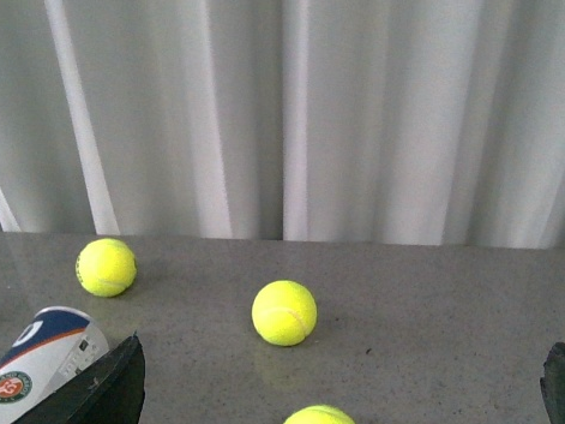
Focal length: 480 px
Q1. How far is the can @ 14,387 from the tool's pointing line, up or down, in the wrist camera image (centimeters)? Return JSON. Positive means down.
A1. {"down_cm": 20.5}

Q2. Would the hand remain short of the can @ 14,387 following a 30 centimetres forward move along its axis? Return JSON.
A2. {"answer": false}

